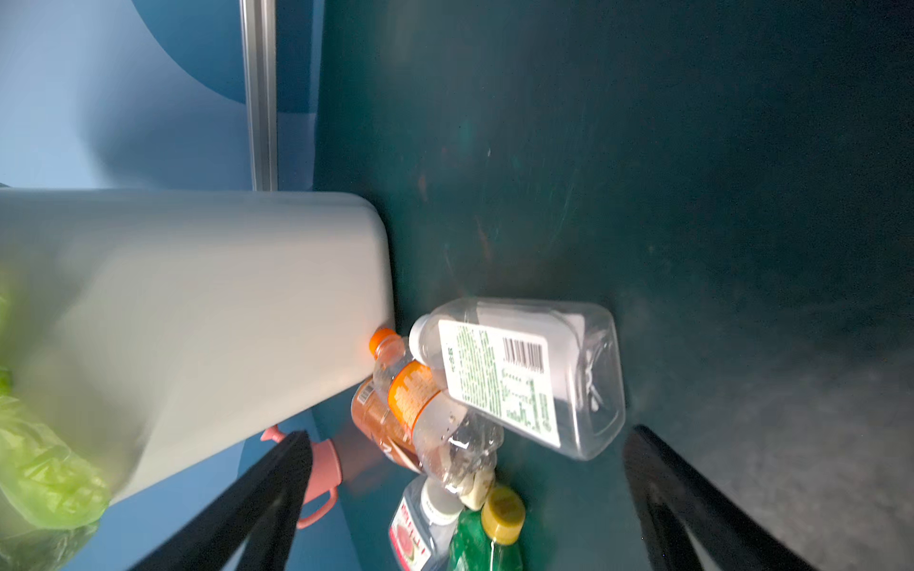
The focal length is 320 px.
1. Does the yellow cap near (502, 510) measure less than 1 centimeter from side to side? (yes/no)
No
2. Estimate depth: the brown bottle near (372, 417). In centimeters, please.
31.2 centimeters
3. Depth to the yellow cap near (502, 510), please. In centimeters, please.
23.7 centimeters
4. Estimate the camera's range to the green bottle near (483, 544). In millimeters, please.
246 millimeters
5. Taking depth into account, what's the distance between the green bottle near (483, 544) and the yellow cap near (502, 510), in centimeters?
3.5 centimeters
